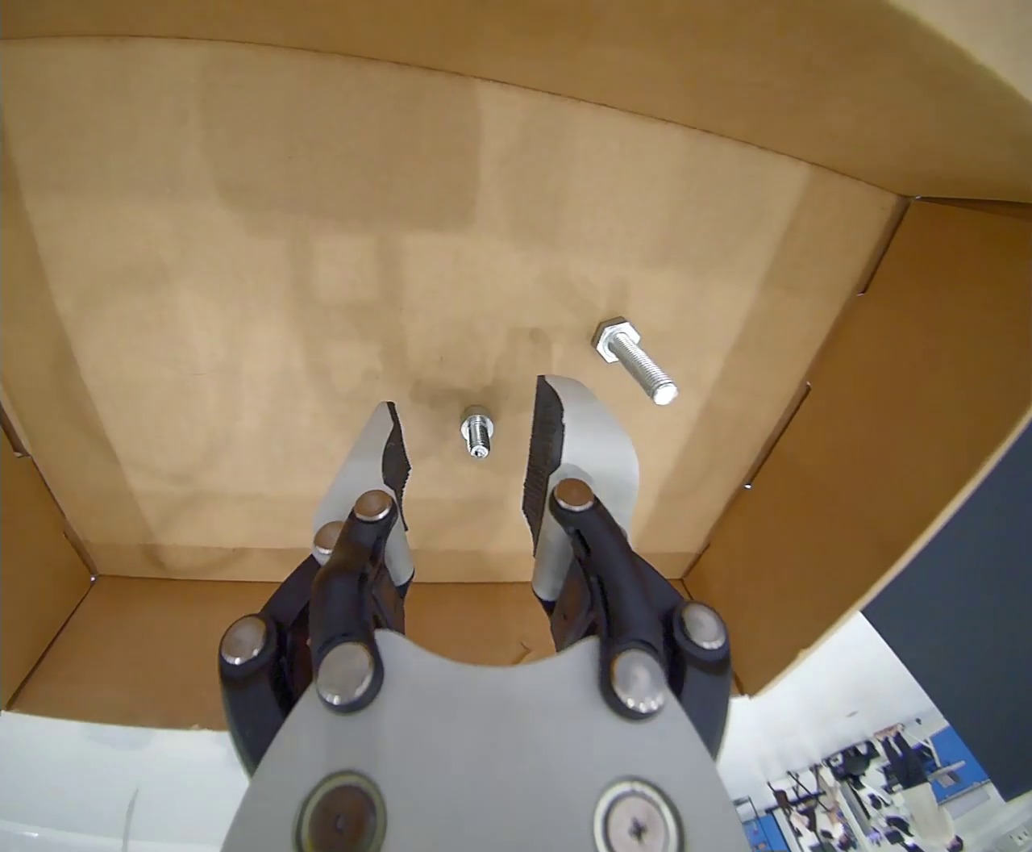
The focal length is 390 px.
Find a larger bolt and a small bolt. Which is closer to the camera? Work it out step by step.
Larger bolt: at (634, 359), depth ≈ 11.5 cm
Small bolt: at (476, 435), depth ≈ 13.6 cm
Compare the depths: 11.5 < 13.6
Closer to the camera: larger bolt
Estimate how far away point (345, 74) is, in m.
0.089
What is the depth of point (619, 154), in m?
0.104
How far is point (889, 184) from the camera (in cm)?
10.7
